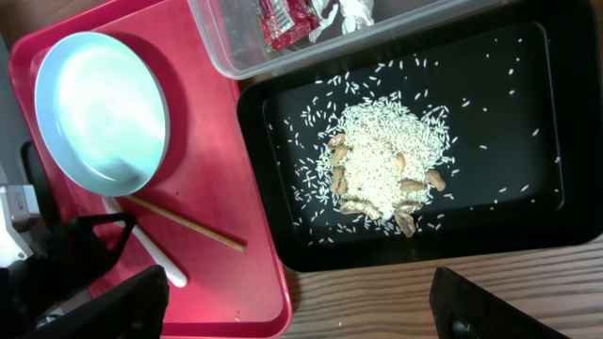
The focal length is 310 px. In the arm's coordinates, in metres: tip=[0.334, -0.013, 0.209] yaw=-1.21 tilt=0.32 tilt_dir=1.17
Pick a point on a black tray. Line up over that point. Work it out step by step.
Black tray: at (537, 31)
Going straight down, the gripper lands at: (350, 160)
Gap right in the image ≈ 0.143 m
Gap up in the image ≈ 0.111 m
Image right, in the arm's axes = (cos(yaw), sin(yaw)) = (cos(-1.21), sin(-1.21)) = (0.353, -0.936)
Image up, in the arm's axes = (-sin(yaw), cos(yaw)) = (0.936, 0.353)
Move = gap right × image right + gap up × image up = 0.143 × (0.353, -0.936) + 0.111 × (0.936, 0.353) = (0.154, -0.095) m
Goal = tip + move = (0.334, -0.013) + (0.154, -0.095) = (0.488, -0.108) m
Length of the move = √(0.154² + (-0.095)²) = 0.181 m
Already lined up (within 0.02 m)? 0.181 ≥ 0.02, so no
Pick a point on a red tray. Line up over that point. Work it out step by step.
Red tray: at (231, 304)
Going straight down, the gripper lands at: (350, 160)
Gap right in the image ≈ -0.140 m
Gap up in the image ≈ -0.193 m
Image right, in the arm's axes = (cos(yaw), sin(yaw)) = (cos(-1.21), sin(-1.21)) = (0.353, -0.936)
Image up, in the arm's axes = (-sin(yaw), cos(yaw)) = (0.936, 0.353)
Move = gap right × image right + gap up × image up = -0.140 × (0.353, -0.936) + (-0.193) × (0.936, 0.353) = (-0.230, 0.063) m
Goal = tip + move = (0.334, -0.013) + (-0.230, 0.063) = (0.104, 0.050) m
Length of the move = √((-0.230)² + 0.063²) = 0.238 m
Already lined up (within 0.02 m)? 0.238 ≥ 0.02, so no
